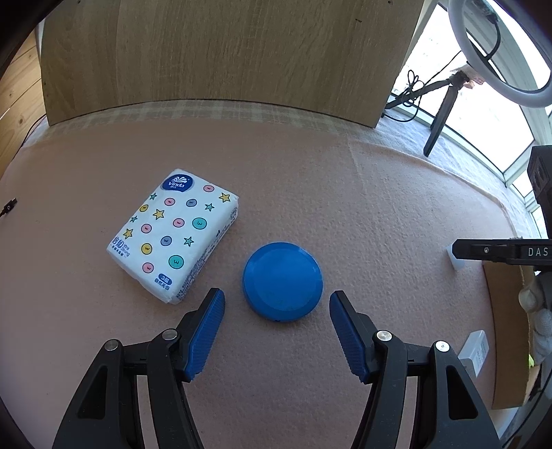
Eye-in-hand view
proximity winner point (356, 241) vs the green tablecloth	not in this picture
